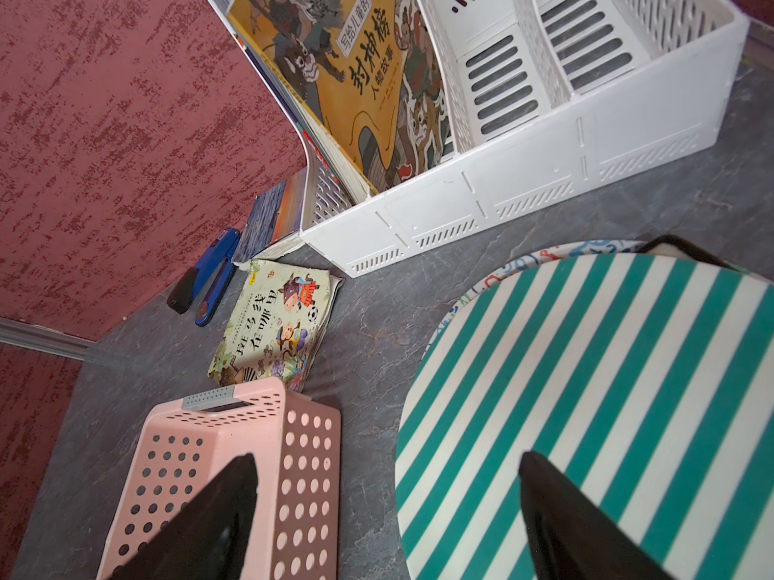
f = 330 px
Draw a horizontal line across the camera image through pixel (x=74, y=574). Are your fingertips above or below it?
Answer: In the camera image, the fingertips are above pixel (x=74, y=574).
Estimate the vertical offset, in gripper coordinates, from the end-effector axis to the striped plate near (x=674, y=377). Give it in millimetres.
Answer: The up/down move of the end effector in its own frame that lines it up with the striped plate near (x=674, y=377) is 34 mm down.
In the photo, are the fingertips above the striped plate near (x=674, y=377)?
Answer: No.
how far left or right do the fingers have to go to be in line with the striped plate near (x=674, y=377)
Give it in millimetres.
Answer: I need to move sideways to line up with the striped plate near (x=674, y=377), and the move is 154 mm right.
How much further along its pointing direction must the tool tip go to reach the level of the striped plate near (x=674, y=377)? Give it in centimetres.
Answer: The fingertips would draw even with the striped plate near (x=674, y=377) after a forward move of 8.0 cm.
